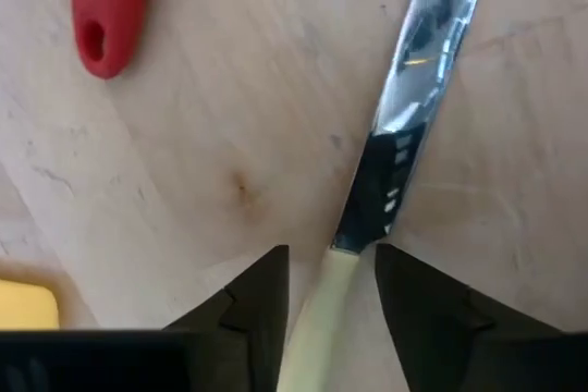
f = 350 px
side-to-side offset of the cream-handled knife located at (384, 186) from fingertips
Use cm.

1.4 right

If I'm looking through this camera, how far away is the cream-handled knife located at (384, 186)? Use cm. Leave out the unit.

10.0

In the wrist-mounted camera's picture, how far above or below the tool's aim does the cream-handled knife located at (384, 186) appear? Use cm.

2.3 up

